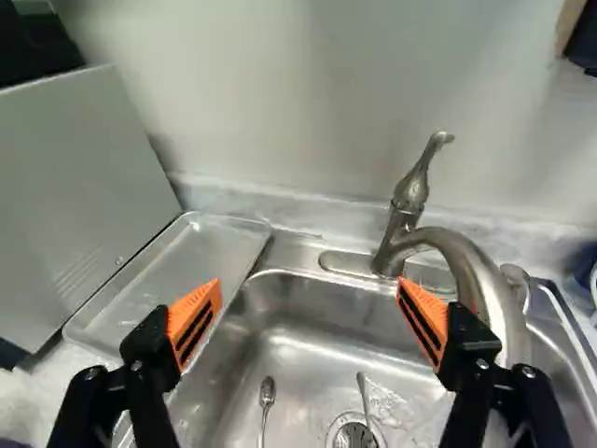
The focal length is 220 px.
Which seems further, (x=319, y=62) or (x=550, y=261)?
(x=550, y=261)

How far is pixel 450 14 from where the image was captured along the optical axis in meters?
0.264

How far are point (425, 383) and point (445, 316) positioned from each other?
0.464 metres

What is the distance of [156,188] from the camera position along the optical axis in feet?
1.497

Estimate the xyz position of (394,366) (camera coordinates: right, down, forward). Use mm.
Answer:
(189, 290, 486)

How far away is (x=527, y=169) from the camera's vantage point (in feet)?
1.172

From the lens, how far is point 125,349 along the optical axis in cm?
10.3

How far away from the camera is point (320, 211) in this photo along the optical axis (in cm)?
48.5

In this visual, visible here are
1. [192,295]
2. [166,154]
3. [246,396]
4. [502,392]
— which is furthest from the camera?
[166,154]

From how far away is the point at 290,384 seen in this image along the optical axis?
0.478 m

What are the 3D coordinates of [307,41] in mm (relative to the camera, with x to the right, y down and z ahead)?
(-1, -279, 317)

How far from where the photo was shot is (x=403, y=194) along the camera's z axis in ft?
1.035

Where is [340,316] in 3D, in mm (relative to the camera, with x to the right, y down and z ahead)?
(70, 176, 474)

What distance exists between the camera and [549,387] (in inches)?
3.59

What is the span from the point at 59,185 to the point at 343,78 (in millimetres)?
438

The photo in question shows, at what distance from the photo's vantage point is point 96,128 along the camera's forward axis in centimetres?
33.2

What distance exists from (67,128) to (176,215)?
24.8 cm

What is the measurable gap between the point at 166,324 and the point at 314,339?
1.492 ft

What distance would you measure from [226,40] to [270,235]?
344 millimetres

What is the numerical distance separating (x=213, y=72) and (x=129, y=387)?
45.0 centimetres

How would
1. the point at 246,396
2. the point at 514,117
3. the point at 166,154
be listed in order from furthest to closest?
the point at 166,154, the point at 246,396, the point at 514,117

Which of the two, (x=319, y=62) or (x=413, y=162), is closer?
(x=319, y=62)

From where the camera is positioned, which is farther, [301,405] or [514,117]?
[301,405]
